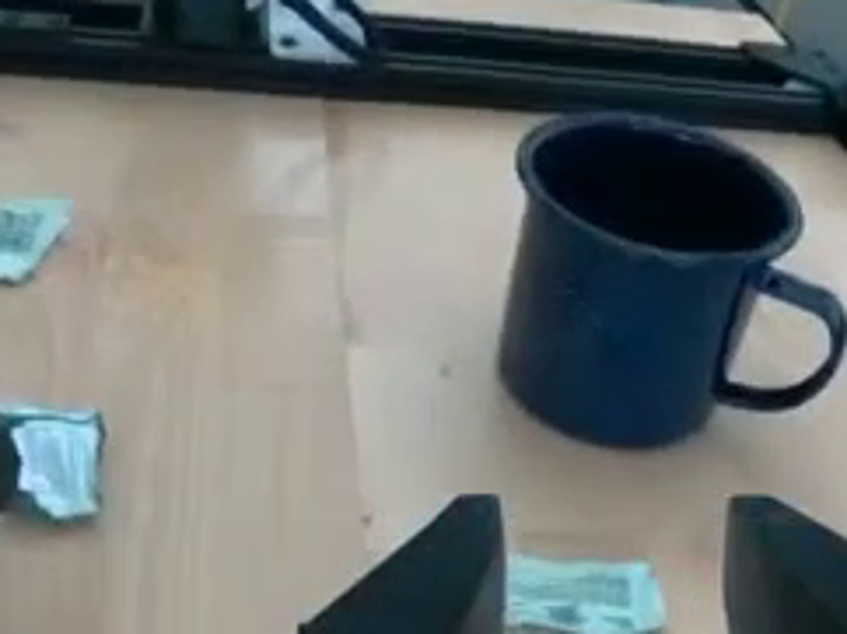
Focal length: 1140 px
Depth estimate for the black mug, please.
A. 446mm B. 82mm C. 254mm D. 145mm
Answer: A
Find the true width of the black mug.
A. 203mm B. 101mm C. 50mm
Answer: B
